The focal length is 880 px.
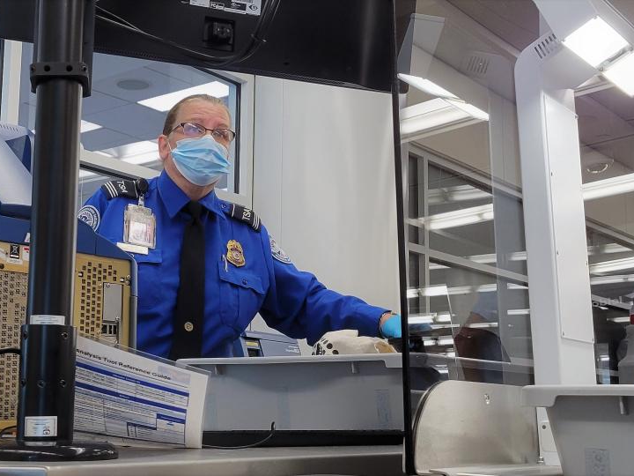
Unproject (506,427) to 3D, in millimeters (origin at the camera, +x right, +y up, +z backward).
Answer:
(219, -219, -1024)

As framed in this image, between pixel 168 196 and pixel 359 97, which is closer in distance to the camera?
pixel 168 196

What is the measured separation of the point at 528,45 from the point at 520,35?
0.07 m

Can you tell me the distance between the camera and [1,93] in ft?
12.7

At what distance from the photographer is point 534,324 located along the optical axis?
112 centimetres

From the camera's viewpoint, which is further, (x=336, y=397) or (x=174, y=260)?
(x=174, y=260)

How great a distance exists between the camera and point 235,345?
2.10 meters

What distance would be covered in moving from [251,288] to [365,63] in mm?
857

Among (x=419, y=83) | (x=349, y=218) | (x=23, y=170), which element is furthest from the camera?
(x=349, y=218)

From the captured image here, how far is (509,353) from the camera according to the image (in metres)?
1.10

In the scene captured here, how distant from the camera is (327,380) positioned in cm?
122

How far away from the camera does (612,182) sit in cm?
263

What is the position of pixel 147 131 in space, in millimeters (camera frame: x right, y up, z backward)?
(-1037, 649, -5345)

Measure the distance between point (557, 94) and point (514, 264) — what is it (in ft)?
0.83

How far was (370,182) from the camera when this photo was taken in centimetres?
494

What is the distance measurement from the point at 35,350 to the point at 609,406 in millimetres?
519

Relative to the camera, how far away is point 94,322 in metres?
1.11

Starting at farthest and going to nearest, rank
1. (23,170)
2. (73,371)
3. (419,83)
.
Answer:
(23,170) → (419,83) → (73,371)

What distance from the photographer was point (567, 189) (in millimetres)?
1169

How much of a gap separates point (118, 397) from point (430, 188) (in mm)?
433

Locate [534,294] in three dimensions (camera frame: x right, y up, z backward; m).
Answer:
(0.28, -0.07, -1.14)

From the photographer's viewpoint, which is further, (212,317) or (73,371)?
(212,317)

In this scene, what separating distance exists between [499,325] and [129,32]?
60cm
